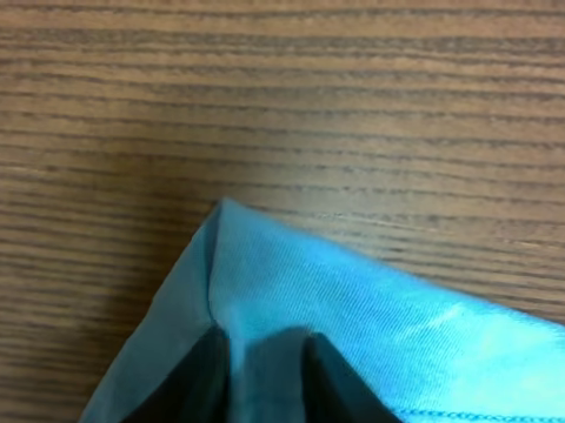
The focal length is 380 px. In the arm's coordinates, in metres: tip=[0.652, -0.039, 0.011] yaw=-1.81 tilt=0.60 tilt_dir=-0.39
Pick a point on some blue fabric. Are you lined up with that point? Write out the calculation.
Blue fabric: at (459, 360)
Where the gripper would land if lowered straight down: (261, 341)
Gap right in the image ≈ 0.056 m
Gap up in the image ≈ -0.006 m
Image right, in the arm's axes = (cos(yaw), sin(yaw)) = (cos(-1.81), sin(-1.81)) = (-0.237, -0.972)
Image up, in the arm's axes = (-sin(yaw), cos(yaw)) = (0.972, -0.237)
Move = gap right · image right + gap up · image up = 0.056 · (-0.237, -0.972) + (-0.006) · (0.972, -0.237) = (-0.019, -0.053) m
Goal = tip + move = (0.652, -0.039) + (-0.019, -0.053) = (0.633, -0.092) m
Distance to move = √((-0.019)² + (-0.053)²) = 0.056 m
Lined up (within 0.02 m)? 0.056 ≥ 0.02, so no
